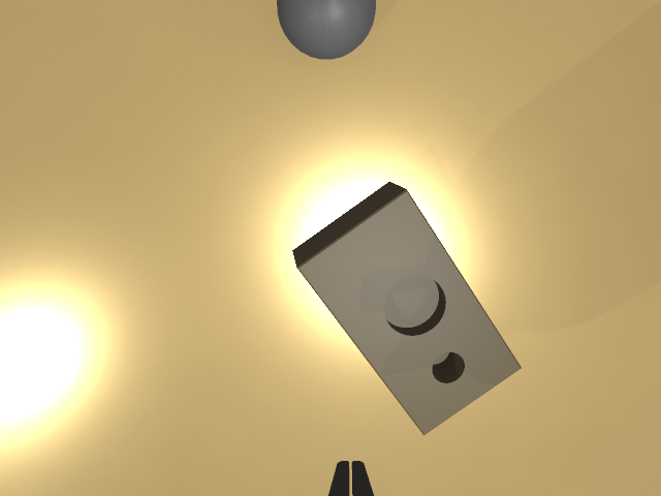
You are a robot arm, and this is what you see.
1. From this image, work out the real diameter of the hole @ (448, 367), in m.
0.011
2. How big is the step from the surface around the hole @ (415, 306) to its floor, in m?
0.007
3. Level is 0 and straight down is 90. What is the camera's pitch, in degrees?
74
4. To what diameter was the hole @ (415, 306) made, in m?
0.021
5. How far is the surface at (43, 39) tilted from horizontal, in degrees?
0
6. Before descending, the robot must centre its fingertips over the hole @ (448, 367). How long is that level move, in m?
0.040
